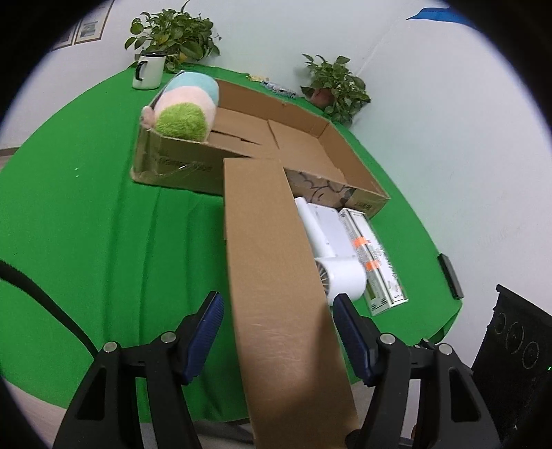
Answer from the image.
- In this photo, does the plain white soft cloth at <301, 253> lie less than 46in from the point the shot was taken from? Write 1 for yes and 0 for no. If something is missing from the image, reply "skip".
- skip
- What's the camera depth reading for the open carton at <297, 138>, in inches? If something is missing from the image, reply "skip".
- Approximately 20.7in.
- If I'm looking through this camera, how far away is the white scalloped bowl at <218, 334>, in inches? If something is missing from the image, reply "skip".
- skip
